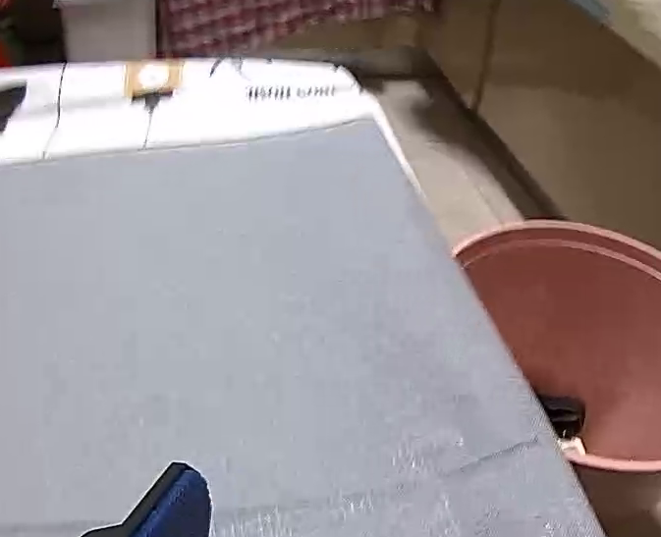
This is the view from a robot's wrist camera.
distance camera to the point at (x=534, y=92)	88 cm
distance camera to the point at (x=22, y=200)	43 cm
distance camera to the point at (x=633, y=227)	67 cm
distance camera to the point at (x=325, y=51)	141 cm
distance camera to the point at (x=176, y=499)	10 cm
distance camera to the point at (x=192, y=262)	37 cm
